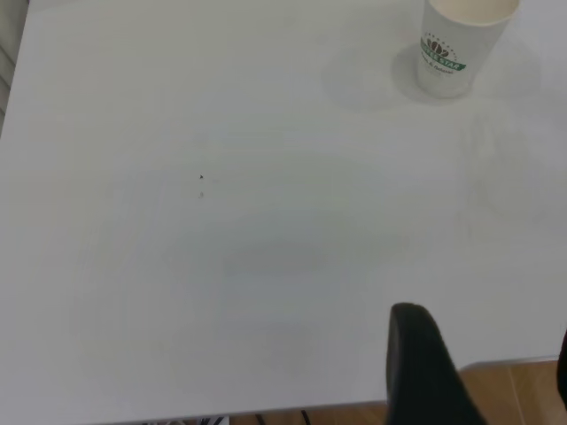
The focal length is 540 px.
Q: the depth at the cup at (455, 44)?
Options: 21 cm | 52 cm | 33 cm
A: 52 cm
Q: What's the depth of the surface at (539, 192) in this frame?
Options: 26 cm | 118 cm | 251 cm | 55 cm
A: 55 cm
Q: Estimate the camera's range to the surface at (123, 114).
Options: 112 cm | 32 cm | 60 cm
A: 60 cm
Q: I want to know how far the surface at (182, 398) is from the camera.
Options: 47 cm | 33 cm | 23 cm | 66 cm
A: 47 cm
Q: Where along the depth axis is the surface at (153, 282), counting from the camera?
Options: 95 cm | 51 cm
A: 51 cm
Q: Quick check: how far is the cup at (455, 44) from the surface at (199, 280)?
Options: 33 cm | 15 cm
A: 33 cm
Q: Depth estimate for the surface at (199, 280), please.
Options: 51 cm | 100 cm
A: 51 cm
